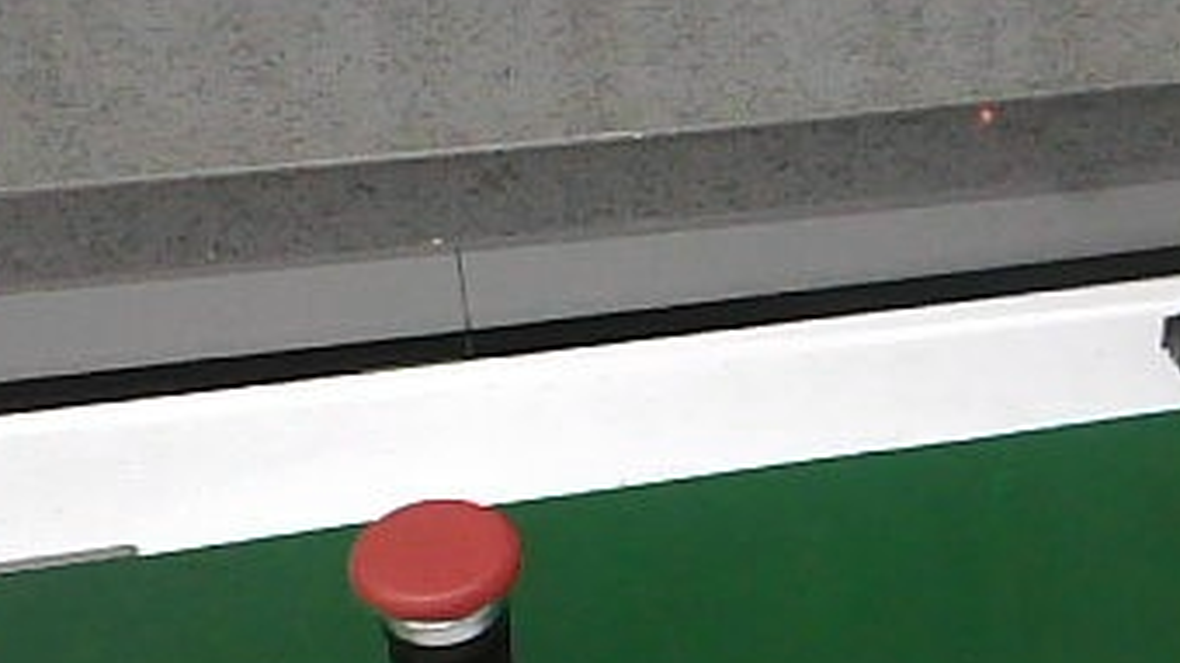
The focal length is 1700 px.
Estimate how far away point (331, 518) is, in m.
0.614
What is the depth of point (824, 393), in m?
0.666
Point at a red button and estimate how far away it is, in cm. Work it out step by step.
Pixel: (432, 560)
Endpoints: (352, 560), (518, 560)
Size in the image = 518 − 352 = 166 px
Actual size ≈ 3.7 cm
Distance = focal length × actual size ÷ size in the image = 1700 × 3.7 ÷ 166 = 37.9 cm
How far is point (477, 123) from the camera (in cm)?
64.5
